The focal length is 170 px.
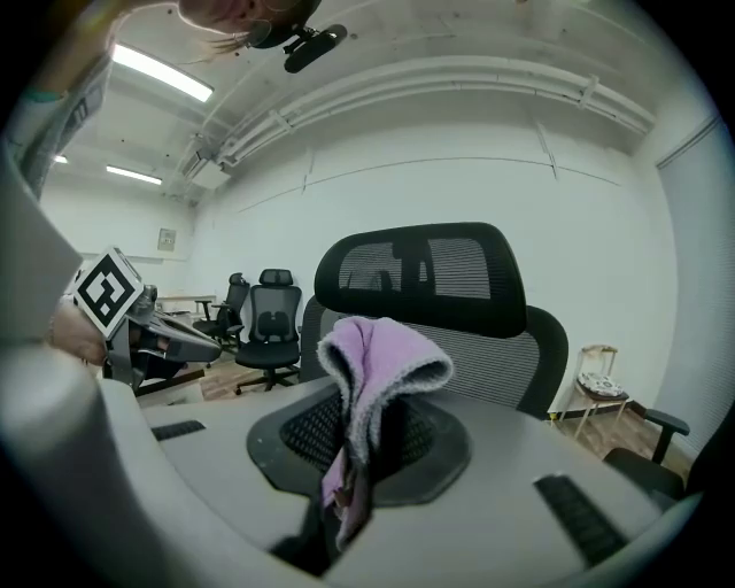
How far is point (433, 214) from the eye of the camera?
48.29 inches

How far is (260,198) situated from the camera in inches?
79.76

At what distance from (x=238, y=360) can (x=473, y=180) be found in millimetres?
2225

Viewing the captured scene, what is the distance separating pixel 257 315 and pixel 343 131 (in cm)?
219.9

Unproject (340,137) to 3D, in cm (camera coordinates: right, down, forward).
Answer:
(-29.6, -174.4, 156.8)

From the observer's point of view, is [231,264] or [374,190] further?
[231,264]

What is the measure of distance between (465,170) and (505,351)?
1.514 meters

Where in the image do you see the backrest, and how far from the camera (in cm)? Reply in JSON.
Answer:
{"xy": [461, 287], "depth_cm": 23.8}

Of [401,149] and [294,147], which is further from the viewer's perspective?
[294,147]

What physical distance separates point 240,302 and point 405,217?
216.9 centimetres

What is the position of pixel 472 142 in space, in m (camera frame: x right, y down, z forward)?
(0.898, -1.272, 1.075)

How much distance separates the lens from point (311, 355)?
397 mm

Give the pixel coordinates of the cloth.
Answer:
(374,361)

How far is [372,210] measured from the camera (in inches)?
55.57

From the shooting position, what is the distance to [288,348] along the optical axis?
4.614 feet

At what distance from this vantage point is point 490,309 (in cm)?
20.3

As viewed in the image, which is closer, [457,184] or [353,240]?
[353,240]

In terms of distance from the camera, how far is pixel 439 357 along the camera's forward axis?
7.2 centimetres

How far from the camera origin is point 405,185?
1.304m
